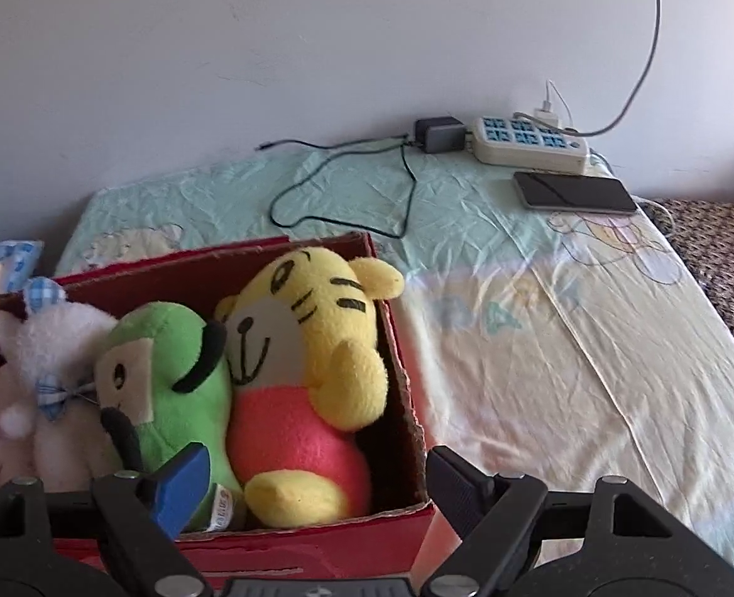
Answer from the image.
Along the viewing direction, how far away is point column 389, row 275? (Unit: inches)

10.3 inches.

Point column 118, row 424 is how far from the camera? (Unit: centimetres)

17.2 centimetres.

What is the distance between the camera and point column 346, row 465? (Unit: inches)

8.6 inches.

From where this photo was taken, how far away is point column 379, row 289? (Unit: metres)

0.254 metres.

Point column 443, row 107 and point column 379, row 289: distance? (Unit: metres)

0.509 metres.

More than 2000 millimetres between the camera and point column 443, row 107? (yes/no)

No.

